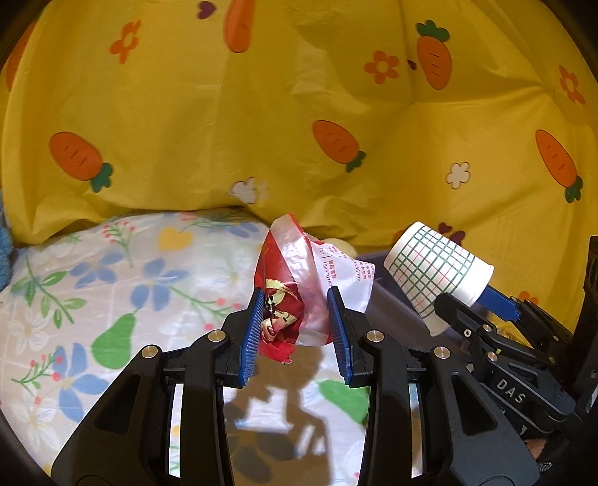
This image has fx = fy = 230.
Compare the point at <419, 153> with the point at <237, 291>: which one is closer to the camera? The point at <237, 291>
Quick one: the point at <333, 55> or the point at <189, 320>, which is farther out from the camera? The point at <333, 55>
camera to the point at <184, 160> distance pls Roughly 32.1 centimeters
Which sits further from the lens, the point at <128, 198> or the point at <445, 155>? The point at <445, 155>
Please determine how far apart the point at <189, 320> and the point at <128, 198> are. Roughly 27.7 centimeters
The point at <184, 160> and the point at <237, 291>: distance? Roughly 22.2 centimeters
